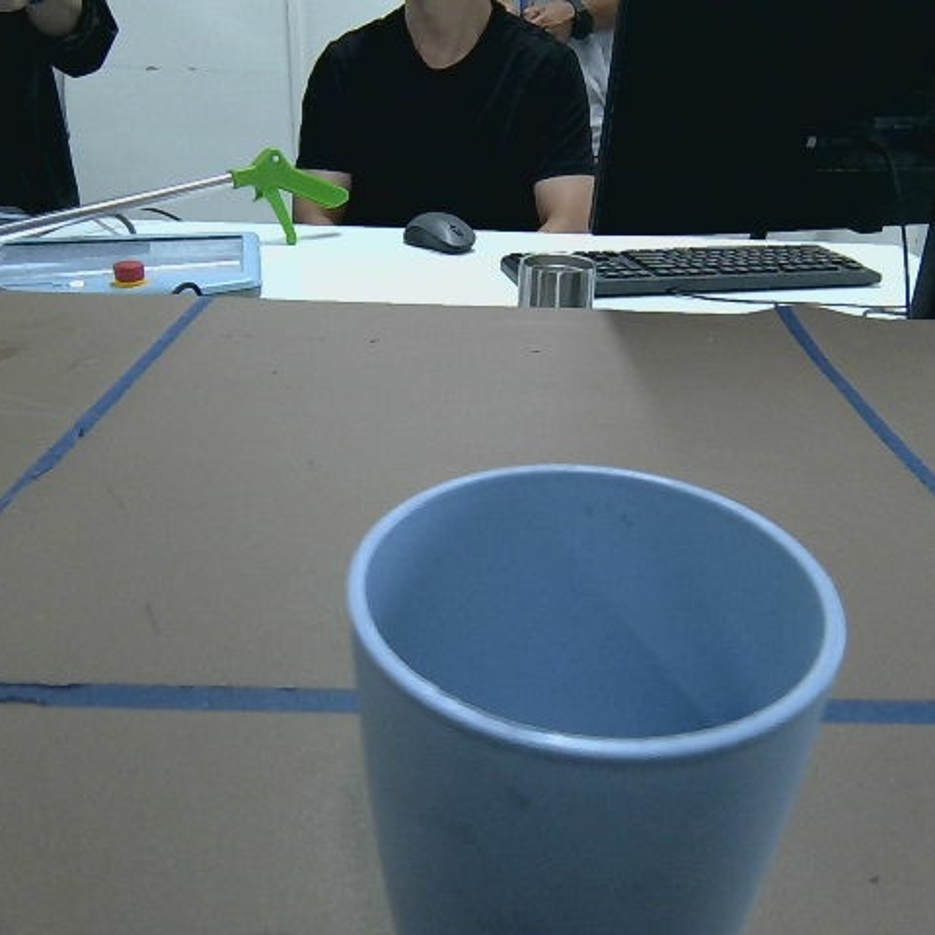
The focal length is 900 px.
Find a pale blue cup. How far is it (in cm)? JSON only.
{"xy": [598, 651], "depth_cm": 19.1}
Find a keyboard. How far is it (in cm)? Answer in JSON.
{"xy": [747, 267], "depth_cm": 108.0}
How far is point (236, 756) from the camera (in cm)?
25.0
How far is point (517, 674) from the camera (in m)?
0.194
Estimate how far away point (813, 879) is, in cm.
22.0
